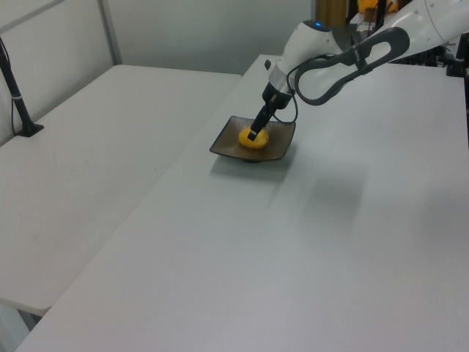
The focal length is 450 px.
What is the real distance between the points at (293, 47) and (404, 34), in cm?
26.5
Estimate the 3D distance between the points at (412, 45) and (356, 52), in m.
0.110
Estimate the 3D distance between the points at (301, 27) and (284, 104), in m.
0.207
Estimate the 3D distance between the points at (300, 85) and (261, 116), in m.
0.185
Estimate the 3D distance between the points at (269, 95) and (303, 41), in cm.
17.4
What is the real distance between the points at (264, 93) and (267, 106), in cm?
3.6
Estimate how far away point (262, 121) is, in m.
1.174
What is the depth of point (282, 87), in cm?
113.1
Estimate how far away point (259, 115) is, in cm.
117.0
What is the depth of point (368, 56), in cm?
93.0
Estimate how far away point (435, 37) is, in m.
0.900
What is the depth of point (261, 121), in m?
1.175
